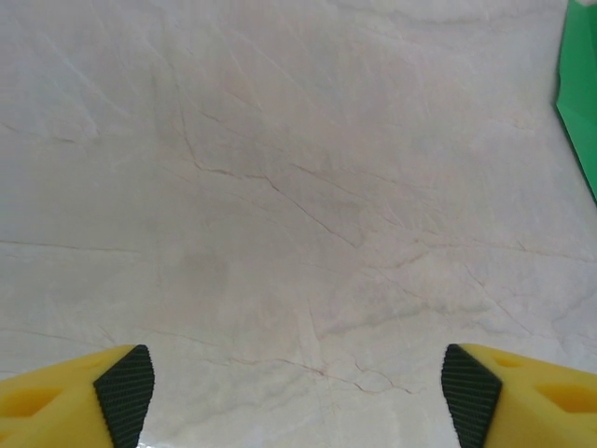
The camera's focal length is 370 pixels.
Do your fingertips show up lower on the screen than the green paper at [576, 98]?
yes
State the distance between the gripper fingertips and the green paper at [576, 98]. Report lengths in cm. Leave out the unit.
27.5
